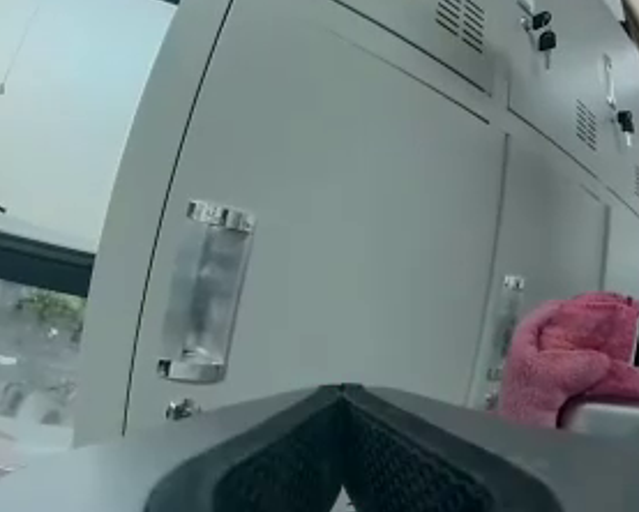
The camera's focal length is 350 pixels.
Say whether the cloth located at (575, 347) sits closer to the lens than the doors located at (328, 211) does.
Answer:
yes
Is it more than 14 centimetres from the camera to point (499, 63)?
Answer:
yes
